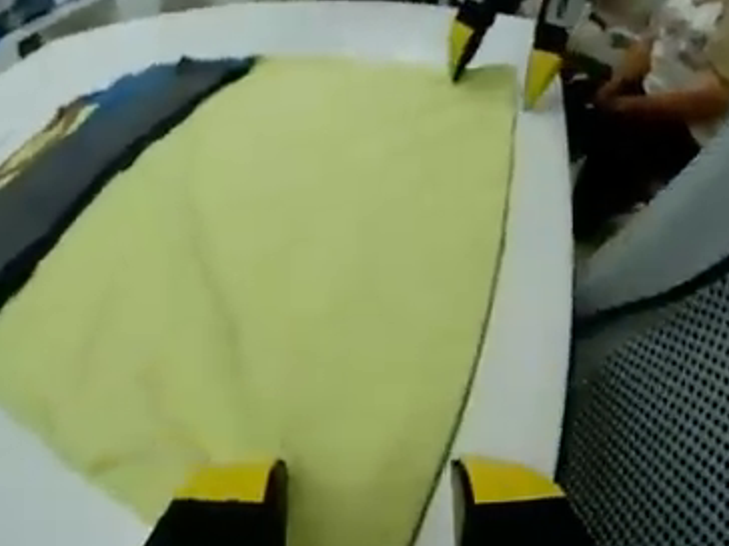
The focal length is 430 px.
Give the depth of the dark folded garment at pixel (59, 183) relative to the camera. I need it in metres. Use a full sentence.
=> Measured from the camera, the dark folded garment at pixel (59, 183) is 0.245 m away.
Distance of the yellow garment at pixel (289, 273) from camera < 0.4 m?
=> yes
please estimate depth for the spot at pixel (431, 461)
I need it in metres. Use a full sentence.
=> Measured from the camera, the spot at pixel (431, 461) is 0.121 m away.
distance the spot at pixel (147, 37) and the spot at pixel (431, 461)
I need it in metres. Use a full sentence.
=> Going straight from the spot at pixel (147, 37) to the spot at pixel (431, 461) covers 0.705 m.
Please give distance of the spot at pixel (373, 37) from the dark folded garment at pixel (59, 183). I need it in metres. Use a full sentence.
=> The Euclidean distance from the spot at pixel (373, 37) to the dark folded garment at pixel (59, 183) measures 0.342 m.
So how far is the yellow garment at pixel (289, 273) from the spot at pixel (343, 235), in metres? Use a full sentence.
=> The distance separating the yellow garment at pixel (289, 273) and the spot at pixel (343, 235) is roughly 0.032 m.
Let me know the depth of the spot at pixel (373, 37). I need it in metres. Use a full sentence.
=> Measured from the camera, the spot at pixel (373, 37) is 0.413 m away.
